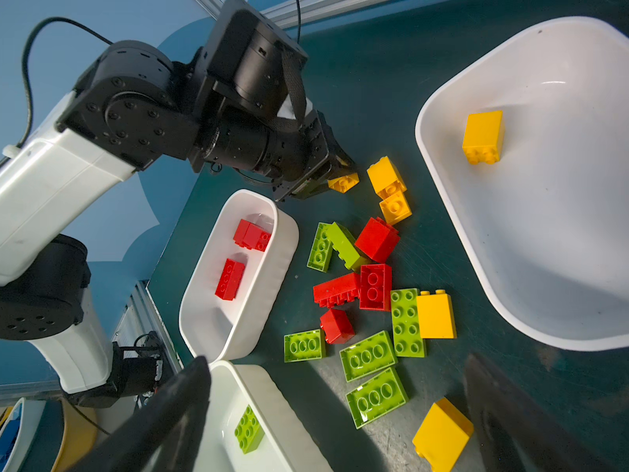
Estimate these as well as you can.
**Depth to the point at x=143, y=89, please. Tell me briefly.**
The camera is 196 mm from the point at x=143, y=89.

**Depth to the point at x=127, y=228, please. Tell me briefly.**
The camera is 739 mm from the point at x=127, y=228.

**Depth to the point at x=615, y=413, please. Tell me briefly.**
The camera is 185 mm from the point at x=615, y=413.

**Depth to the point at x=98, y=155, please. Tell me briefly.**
The camera is 226 mm from the point at x=98, y=155.

